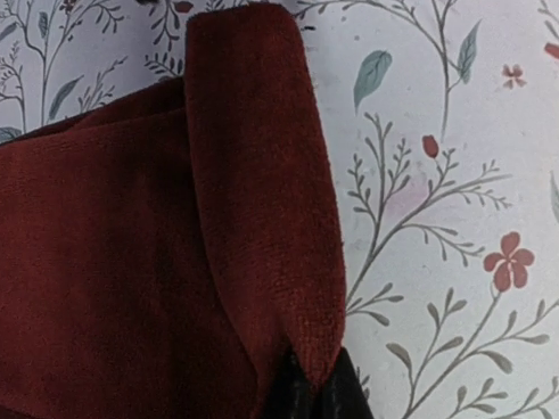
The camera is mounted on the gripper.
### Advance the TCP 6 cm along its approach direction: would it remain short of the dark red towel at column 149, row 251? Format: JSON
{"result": false}

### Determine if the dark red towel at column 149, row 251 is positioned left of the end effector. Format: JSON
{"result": true}

